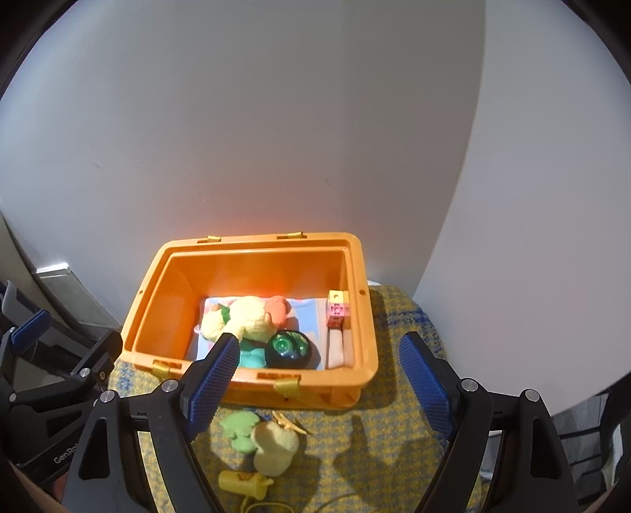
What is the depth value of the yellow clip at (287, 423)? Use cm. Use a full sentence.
Along the camera's viewing axis, the yellow clip at (287, 423) is 27.6 centimeters out.
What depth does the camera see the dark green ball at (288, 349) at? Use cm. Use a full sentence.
The distance from the camera to the dark green ball at (288, 349) is 30.2 centimeters.
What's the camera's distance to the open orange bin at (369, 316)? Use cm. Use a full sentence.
Relative to the camera, the open orange bin at (369, 316) sits at a depth of 25.0 centimeters.
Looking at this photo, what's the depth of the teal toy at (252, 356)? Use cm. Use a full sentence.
The teal toy at (252, 356) appears at a camera distance of 32.0 centimeters.
